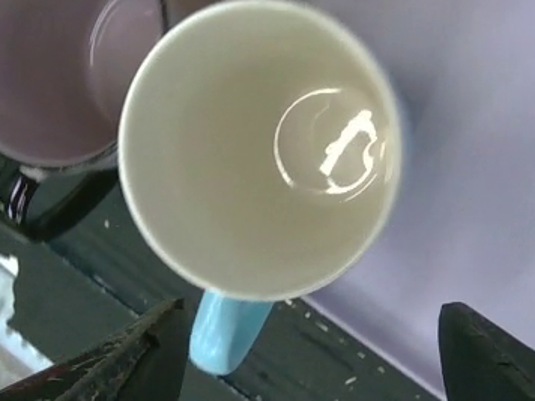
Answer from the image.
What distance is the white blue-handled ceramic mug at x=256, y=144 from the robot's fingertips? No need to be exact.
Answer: 0.11 metres
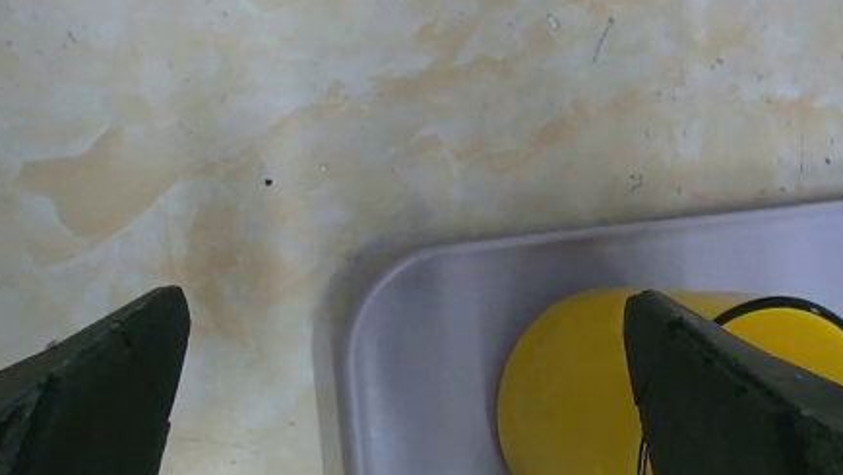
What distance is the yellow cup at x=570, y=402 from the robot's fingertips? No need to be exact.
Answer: 0.09 metres
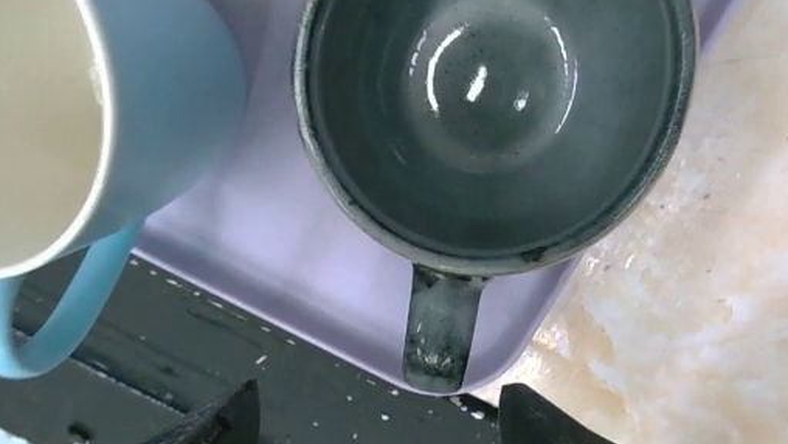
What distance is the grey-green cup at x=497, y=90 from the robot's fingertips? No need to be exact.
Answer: 0.11 metres
